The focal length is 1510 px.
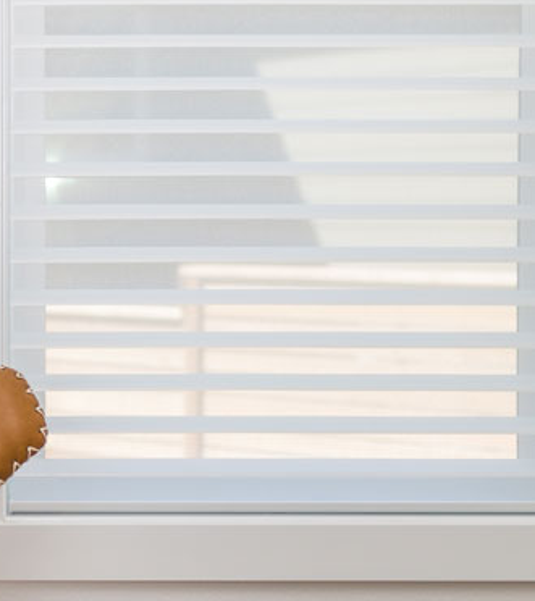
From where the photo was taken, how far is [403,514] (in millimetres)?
2363

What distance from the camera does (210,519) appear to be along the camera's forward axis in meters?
2.31

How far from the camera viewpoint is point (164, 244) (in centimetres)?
234

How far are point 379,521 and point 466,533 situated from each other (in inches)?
5.2

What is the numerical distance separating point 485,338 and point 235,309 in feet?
1.27

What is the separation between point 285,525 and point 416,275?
438 millimetres

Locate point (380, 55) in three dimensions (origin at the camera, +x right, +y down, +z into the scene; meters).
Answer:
(0.17, -0.37, 2.38)

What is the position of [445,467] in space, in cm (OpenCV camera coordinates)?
(28, 26, 237)

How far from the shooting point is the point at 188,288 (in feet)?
7.67

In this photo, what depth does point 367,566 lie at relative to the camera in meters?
2.30

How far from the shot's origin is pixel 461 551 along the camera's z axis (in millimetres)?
2315

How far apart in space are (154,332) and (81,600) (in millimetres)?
428

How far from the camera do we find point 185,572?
2.27m

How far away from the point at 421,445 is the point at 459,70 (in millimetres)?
577

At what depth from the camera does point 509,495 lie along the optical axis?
2.38m

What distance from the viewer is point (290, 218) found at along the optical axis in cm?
236

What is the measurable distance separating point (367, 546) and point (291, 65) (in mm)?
744

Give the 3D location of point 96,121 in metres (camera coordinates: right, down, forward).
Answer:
(-0.26, -0.27, 2.33)
